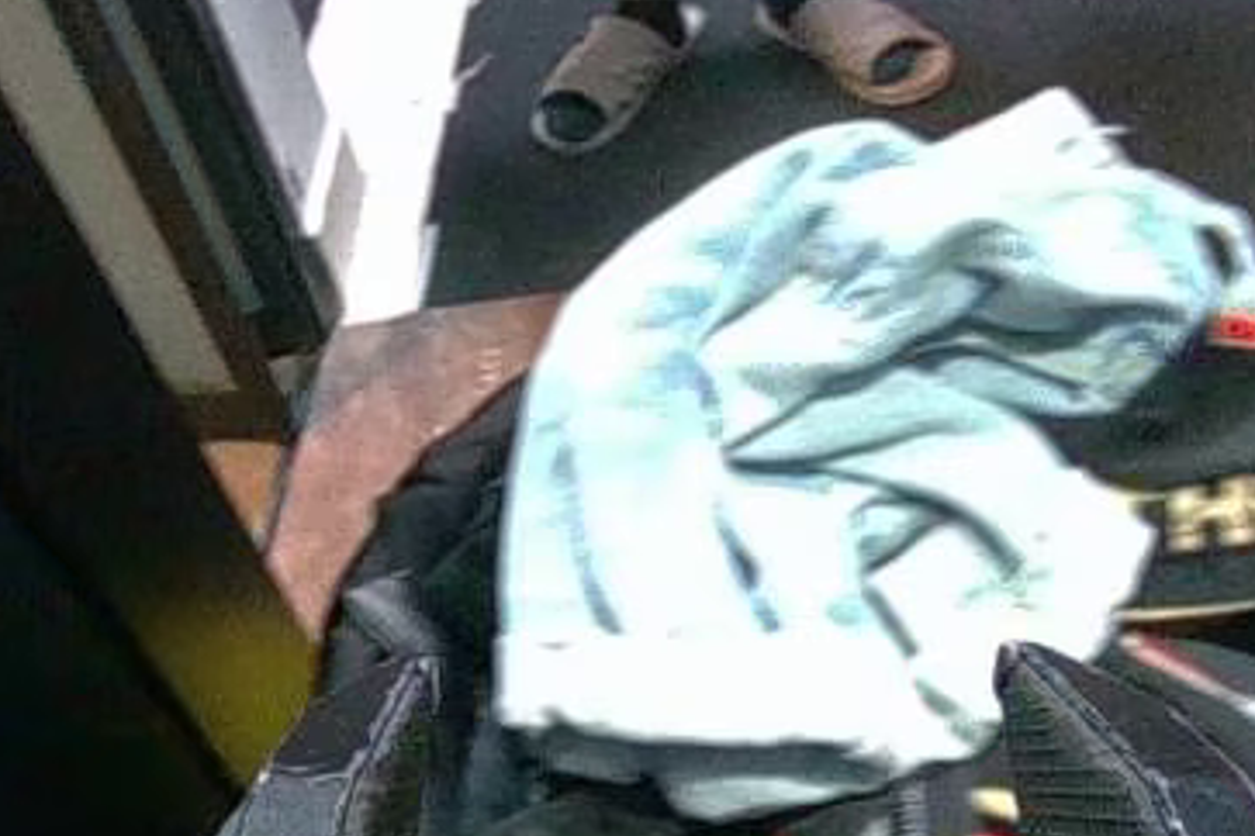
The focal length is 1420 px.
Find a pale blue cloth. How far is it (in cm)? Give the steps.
Pixel: (793, 509)
Edges: (564, 315), (1133, 582)
Size in the image = √((1133 - 564)² + (582 - 315)²) = 629 px
Real size ≈ 16.5 cm
Distance from the camera = focal length × real size / size in the image = 1420 × 16.5 / 629 = 37.2 cm
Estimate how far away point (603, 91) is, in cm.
136.9
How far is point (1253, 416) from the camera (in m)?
0.346
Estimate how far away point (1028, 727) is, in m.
0.106
